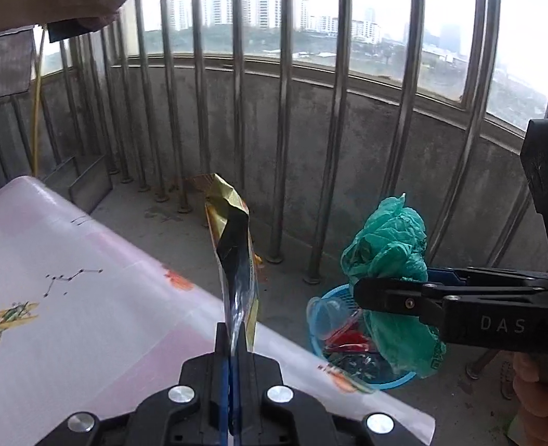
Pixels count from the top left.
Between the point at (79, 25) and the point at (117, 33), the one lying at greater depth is the point at (117, 33).
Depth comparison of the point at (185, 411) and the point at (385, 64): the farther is the point at (385, 64).
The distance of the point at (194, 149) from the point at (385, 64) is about 727 mm.
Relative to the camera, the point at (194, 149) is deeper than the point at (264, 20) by 398 mm.
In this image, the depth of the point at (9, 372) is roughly 199 mm.
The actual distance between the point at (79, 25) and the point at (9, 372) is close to 1024 mm.
